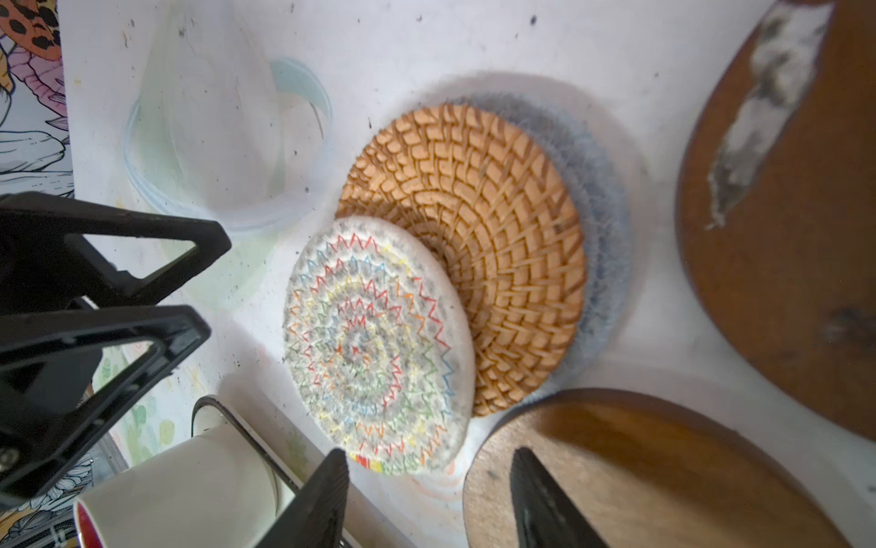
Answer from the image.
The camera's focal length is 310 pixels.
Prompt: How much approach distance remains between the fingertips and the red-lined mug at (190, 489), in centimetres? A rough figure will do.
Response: 5

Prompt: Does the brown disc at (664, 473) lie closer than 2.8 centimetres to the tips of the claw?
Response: No.

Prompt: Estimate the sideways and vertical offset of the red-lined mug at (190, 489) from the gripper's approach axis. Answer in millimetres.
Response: left by 140, down by 93

